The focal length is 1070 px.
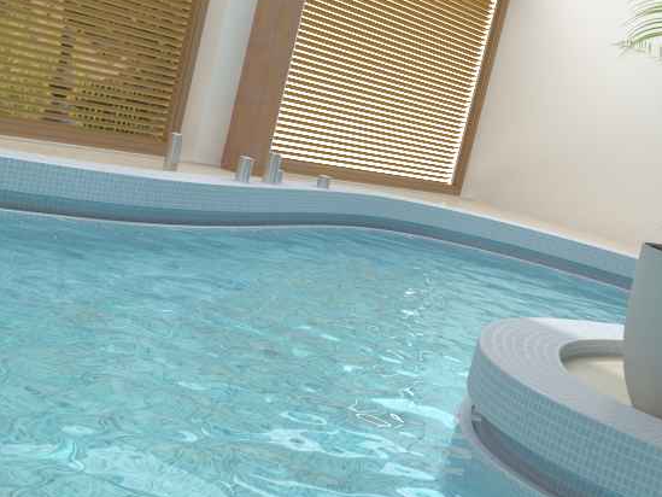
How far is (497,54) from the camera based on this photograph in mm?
13954

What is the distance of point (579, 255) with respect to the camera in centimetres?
1059

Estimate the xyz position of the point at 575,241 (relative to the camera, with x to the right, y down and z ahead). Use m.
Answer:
(2.45, -0.07, 10.60)

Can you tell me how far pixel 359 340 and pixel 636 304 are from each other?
1.74 meters

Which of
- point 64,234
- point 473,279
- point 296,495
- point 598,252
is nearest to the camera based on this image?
point 296,495

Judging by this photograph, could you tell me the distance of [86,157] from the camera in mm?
8294

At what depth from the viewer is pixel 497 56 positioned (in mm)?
13956

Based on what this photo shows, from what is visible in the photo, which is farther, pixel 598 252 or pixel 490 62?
pixel 490 62

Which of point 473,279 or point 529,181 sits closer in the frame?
point 473,279

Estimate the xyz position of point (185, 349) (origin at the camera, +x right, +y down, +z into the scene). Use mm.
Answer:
(-609, 421, 4518)

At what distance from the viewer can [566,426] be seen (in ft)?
11.9

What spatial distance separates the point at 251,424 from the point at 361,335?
73.4 inches

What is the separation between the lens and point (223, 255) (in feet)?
22.9

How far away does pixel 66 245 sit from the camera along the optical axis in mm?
6093

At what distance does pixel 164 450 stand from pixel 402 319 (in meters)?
3.10

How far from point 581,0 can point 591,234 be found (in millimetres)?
2945

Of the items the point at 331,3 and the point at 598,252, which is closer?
the point at 598,252

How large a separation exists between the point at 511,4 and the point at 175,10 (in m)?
5.66

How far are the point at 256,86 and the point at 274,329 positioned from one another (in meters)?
5.01

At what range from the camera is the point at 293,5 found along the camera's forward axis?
9830mm

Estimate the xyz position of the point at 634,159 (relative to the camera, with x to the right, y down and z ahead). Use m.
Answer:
(3.69, -1.08, 12.81)

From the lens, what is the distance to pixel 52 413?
341cm

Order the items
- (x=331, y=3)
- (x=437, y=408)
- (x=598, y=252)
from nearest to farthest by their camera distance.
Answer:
1. (x=437, y=408)
2. (x=598, y=252)
3. (x=331, y=3)
